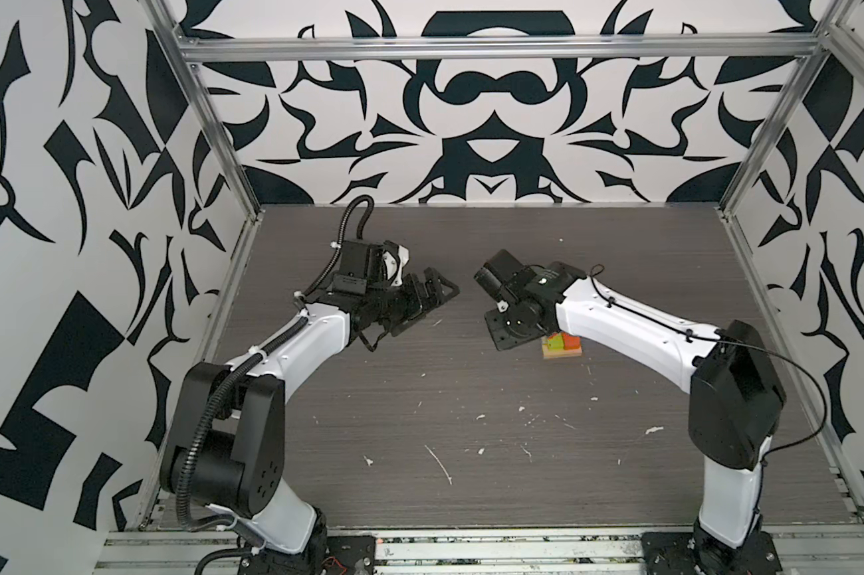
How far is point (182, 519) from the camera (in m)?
0.407
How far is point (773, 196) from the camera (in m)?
1.125
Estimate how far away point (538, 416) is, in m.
0.904
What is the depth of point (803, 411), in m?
0.917
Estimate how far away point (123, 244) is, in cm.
83.5
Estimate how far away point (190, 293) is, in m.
1.030
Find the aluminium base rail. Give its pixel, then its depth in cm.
(129, 564), 76.5 cm
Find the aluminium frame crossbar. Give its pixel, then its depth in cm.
(327, 44), 96.6 cm
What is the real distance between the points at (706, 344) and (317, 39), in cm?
85.7
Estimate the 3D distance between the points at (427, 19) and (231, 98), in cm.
44.2
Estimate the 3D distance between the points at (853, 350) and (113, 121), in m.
1.301
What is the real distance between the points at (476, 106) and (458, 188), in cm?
23.2
